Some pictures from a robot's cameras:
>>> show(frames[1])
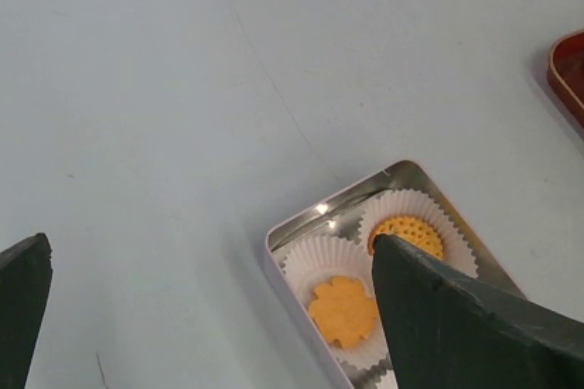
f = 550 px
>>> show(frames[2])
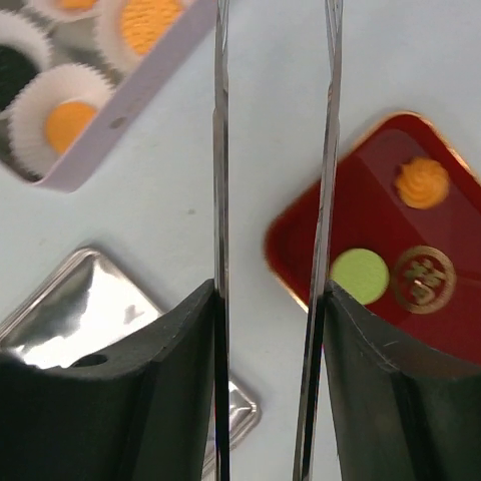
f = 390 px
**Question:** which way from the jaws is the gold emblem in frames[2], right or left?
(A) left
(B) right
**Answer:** B

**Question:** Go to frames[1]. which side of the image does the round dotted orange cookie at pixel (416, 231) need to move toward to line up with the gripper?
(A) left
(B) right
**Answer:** A

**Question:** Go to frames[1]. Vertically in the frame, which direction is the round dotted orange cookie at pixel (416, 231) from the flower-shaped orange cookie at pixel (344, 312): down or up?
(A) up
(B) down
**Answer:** A

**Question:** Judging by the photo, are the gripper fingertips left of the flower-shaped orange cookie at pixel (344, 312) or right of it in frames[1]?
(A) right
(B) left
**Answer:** B

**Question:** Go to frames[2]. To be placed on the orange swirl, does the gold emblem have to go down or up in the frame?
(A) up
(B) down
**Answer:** A

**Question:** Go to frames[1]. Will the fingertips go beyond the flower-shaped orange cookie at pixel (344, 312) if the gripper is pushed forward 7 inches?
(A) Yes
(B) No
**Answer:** A

